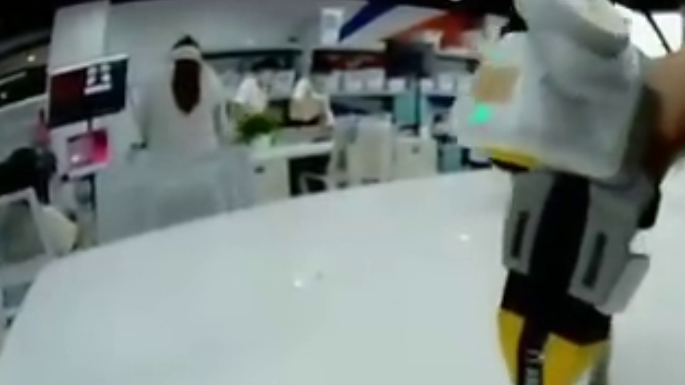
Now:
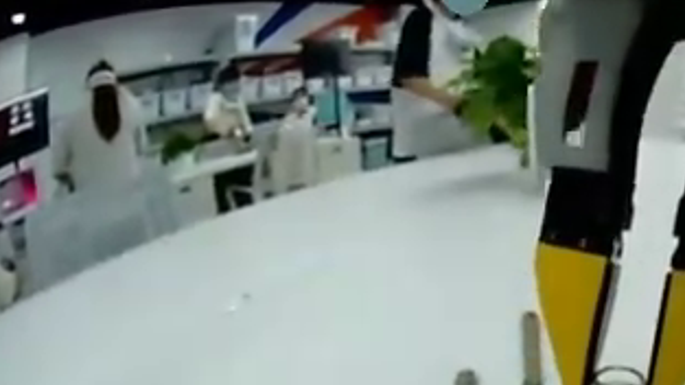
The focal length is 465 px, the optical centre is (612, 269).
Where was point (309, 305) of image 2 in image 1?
[381, 290]
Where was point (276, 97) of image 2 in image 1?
[357, 92]
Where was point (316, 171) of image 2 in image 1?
[392, 168]
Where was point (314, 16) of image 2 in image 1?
[399, 17]
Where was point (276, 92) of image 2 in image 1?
[358, 88]
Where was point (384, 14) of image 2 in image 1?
[469, 22]
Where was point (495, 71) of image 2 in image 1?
hidden
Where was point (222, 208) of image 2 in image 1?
[294, 192]
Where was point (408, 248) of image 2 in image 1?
[482, 249]
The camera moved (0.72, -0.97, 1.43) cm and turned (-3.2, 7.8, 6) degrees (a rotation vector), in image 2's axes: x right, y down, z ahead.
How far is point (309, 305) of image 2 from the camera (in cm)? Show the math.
Same point in image 1: (381, 290)
Lens distortion: too large to triangulate
Depth by eye ≈ 42.9 cm
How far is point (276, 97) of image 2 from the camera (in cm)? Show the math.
Same point in image 1: (357, 92)
Lens distortion: too large to triangulate
Depth by eye ≈ 353.8 cm
